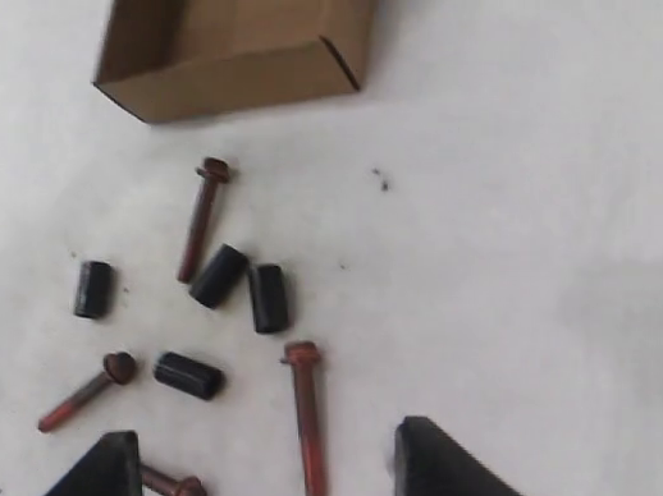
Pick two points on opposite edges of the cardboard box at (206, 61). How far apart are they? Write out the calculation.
Real size ~ 15.7 cm
Opposite edges: (100, 61), (366, 61)
Size in pixels = 366 - 100 = 266 px
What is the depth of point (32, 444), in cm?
38.6
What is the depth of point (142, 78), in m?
0.363
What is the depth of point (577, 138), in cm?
28.4
